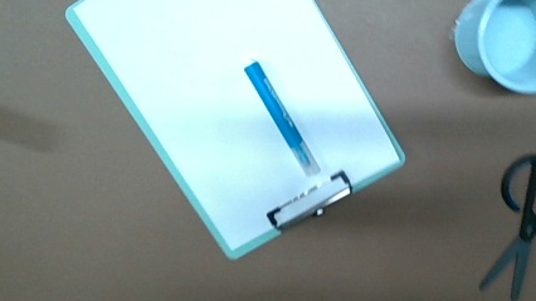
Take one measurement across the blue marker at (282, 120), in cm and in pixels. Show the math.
Actual span ≈ 12.8 cm
Endpoints: (250, 65), (314, 174)
Span in the image = √((314 − 250)² + (174 − 65)²) = 126 px
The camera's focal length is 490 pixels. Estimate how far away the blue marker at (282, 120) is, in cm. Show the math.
Depth = focal length × actual span ÷ span in the image = 490 × 12.8 ÷ 126 = 49.8 cm
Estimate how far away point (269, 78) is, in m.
0.493
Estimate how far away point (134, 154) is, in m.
0.515
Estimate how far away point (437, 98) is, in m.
0.495
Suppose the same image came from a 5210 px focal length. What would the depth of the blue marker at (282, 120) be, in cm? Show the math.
Depth = focal length × actual span ÷ span in the image = 5210 × 12.8 ÷ 126 = 529.3 cm
